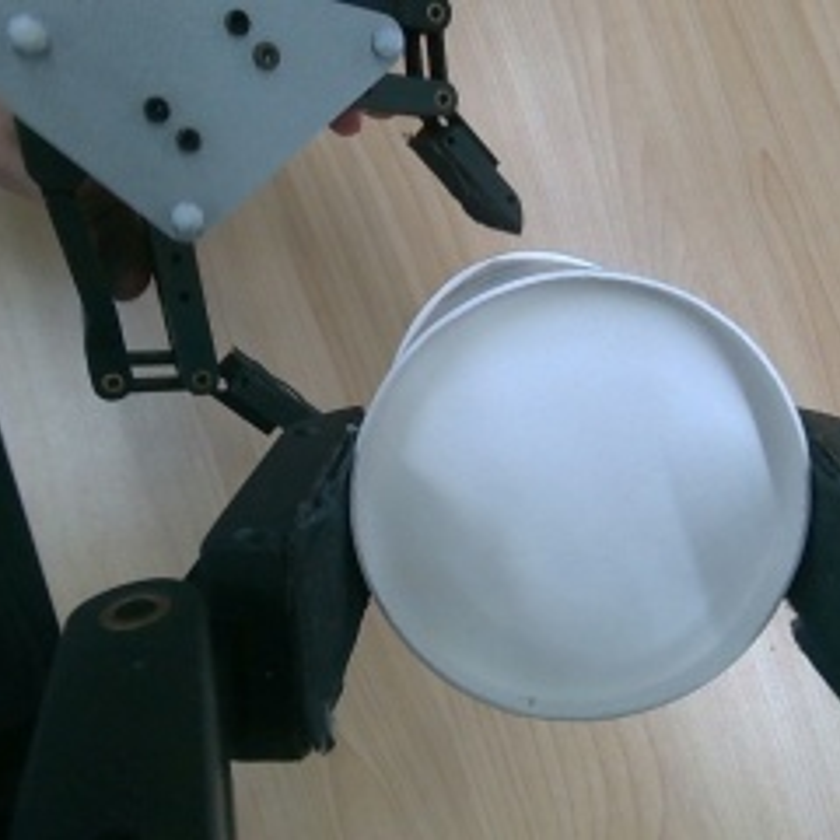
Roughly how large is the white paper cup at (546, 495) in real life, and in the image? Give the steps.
True size ~ 5.3 cm
Edges: (355, 495), (806, 495)
Size in pixels = 806 - 355 = 451 px
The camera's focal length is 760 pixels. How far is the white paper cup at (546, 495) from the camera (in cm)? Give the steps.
Distance = focal length * true size / size in pixels = 760 * 5.3 / 451 = 8.9 cm
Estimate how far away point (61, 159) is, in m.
0.178
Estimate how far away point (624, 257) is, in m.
0.363
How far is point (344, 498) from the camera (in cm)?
8.7
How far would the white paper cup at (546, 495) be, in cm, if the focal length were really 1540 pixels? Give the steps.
Distance = focal length * true size / size in pixels = 1540 * 5.3 / 451 = 18.1 cm
